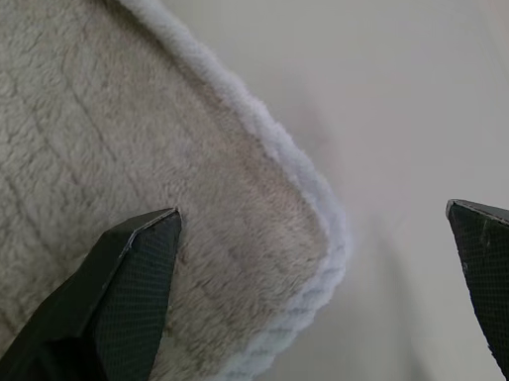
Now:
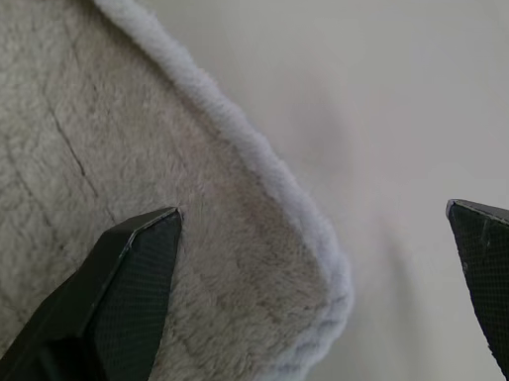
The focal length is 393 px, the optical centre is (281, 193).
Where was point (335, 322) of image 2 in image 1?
[336, 269]
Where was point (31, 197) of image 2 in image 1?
[59, 160]
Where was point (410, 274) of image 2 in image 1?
[401, 229]
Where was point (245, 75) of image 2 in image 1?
[236, 54]
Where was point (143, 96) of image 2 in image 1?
[148, 73]
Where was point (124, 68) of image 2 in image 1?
[129, 49]
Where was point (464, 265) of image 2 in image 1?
on the gripper
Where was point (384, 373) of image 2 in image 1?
[384, 315]
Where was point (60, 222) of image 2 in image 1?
[87, 181]
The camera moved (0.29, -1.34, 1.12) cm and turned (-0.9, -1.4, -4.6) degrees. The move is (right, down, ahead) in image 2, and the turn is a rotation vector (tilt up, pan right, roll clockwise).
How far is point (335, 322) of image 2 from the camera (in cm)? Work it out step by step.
Match in image 1: (336, 269)
Lens distortion: small
With the camera's turn undone = (336, 269) rotated by (0.9, 1.4, 4.6) degrees = (340, 267)
Parallax in y = 267 - 322 = -55 px
Pixels from centre = 267 - 193 = 74 px
Depth = (focal length · move down - pixels from centre · move ahead) / parallax = (393 · (-1.34) - 74 · 1.12) / (-55) = (-526.62 - 82.88) / (-55) = -609.5 / (-55) = 11.1 cm
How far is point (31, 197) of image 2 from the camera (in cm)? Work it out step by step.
Match in image 1: (59, 160)
Lens distortion: small
With the camera's turn undone = (59, 160) rotated by (0.9, 1.4, 4.6) degrees = (75, 137)
Parallax in y = 137 - 197 = -60 px
Pixels from centre = 137 - 193 = -56 px
Depth = (focal length · move down - pixels from centre · move ahead) / parallax = (393 · (-1.34) - (-56) · 1.12) / (-60) = (-526.62 - (-62.72)) / (-60) = -463.9 / (-60) = 7.7 cm
